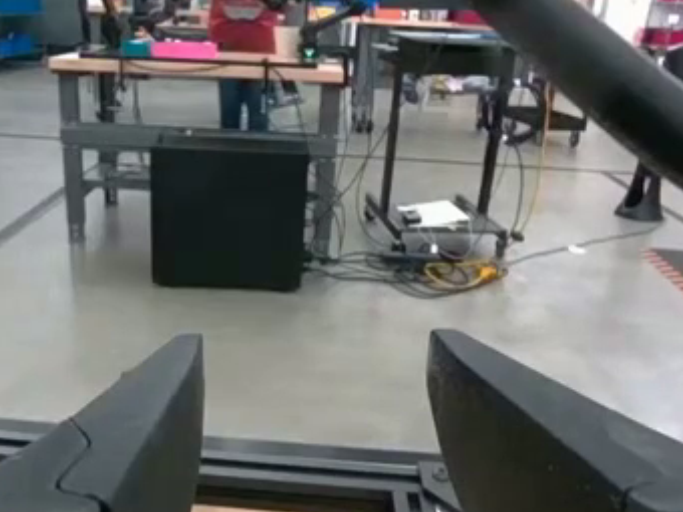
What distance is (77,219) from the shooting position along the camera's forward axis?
303.6 centimetres

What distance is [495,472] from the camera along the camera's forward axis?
0.284 ft

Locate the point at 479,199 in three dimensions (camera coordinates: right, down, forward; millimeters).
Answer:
(668, -279, 3347)

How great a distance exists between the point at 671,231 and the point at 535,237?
78.7 centimetres

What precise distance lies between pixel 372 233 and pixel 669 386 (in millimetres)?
1541

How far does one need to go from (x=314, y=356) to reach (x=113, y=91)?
1.899 m

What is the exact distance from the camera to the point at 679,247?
3350 millimetres

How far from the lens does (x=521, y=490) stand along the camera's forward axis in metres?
0.081

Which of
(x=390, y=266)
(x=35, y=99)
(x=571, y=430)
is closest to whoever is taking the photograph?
(x=571, y=430)

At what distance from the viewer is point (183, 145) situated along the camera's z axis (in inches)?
94.90

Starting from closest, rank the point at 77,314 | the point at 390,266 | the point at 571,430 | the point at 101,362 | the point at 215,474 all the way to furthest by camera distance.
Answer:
1. the point at 571,430
2. the point at 215,474
3. the point at 101,362
4. the point at 77,314
5. the point at 390,266

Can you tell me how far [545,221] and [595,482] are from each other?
3655 mm

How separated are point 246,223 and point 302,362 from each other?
25.49 inches

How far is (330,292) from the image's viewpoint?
2.653 metres

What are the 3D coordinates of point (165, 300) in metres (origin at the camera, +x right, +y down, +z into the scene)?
(-0.682, 0.170, 2.484)

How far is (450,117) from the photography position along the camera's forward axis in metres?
5.088

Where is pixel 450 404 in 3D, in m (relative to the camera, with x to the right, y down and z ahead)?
(0.016, 0.022, 0.099)

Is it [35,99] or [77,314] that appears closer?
[77,314]

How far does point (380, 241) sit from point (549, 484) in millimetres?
3166

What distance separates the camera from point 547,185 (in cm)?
408.4

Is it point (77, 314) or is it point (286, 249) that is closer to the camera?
point (77, 314)

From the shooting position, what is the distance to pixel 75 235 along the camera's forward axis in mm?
2988
